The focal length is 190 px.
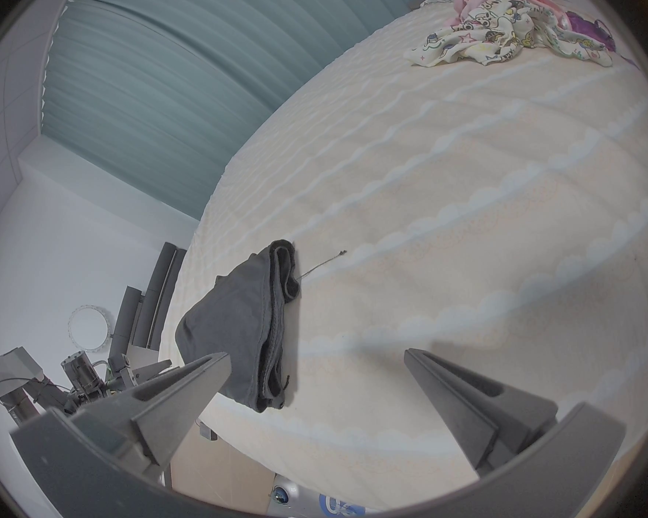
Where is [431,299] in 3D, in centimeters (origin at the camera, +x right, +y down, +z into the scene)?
(7.5, 2.8, 12.3)

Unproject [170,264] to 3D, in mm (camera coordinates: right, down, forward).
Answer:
(-1733, 58, 1778)

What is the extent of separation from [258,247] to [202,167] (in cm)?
191.5

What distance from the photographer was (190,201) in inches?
75.32

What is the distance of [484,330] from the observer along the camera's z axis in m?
0.09

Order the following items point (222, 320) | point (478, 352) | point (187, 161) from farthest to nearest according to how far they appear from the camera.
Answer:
point (187, 161) > point (222, 320) > point (478, 352)

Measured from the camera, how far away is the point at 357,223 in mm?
198

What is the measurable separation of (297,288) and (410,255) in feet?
0.41

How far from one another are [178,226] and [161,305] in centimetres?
96.4

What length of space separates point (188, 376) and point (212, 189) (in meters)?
2.28

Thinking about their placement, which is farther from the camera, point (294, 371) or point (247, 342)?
point (247, 342)

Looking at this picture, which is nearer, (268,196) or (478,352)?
(478,352)

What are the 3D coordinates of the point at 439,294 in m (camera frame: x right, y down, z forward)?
(0.080, 0.024, 0.121)

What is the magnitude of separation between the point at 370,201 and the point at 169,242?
2.45m

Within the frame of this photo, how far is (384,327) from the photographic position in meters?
0.14

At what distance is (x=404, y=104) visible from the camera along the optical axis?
0.22 m

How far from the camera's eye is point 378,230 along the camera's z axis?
0.18 metres

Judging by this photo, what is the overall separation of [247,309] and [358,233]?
160mm

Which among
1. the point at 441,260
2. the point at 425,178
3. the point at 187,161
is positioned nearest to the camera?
the point at 441,260

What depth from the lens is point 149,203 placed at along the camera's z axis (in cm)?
168.0

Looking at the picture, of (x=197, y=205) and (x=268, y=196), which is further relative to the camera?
(x=197, y=205)

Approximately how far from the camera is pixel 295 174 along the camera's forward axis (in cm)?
34.4

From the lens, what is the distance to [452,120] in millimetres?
160
